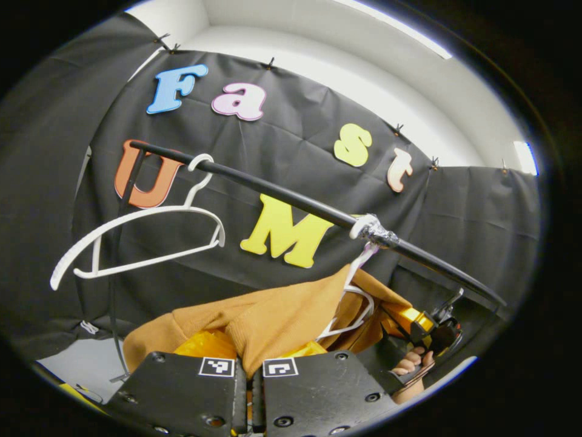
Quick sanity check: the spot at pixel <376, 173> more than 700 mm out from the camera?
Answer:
Yes.
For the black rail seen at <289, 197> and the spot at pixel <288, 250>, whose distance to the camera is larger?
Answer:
spot at pixel <288, 250>
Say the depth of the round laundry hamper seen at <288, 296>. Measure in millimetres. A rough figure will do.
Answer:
Can't see any round laundry hamper.
